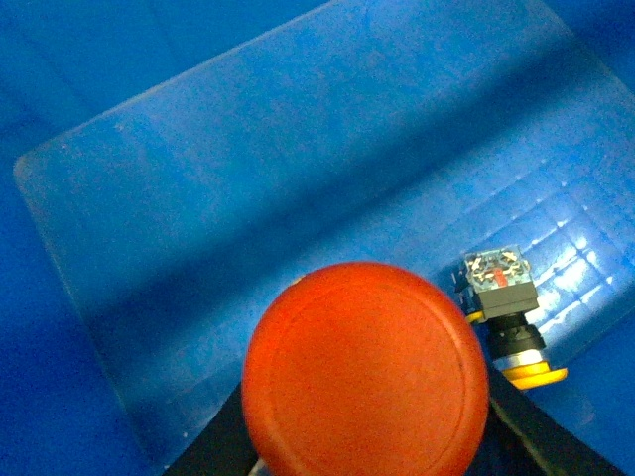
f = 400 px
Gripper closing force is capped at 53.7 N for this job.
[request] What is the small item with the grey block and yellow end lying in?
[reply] a blue box
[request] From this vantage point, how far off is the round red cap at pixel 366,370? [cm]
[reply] about 6 cm
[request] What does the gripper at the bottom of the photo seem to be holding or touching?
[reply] a round orange-red object
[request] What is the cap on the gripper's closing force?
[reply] 53.7 N
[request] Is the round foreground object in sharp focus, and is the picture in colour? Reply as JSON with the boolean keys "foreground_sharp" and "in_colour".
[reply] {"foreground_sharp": false, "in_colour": true}
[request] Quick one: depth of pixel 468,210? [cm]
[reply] about 26 cm
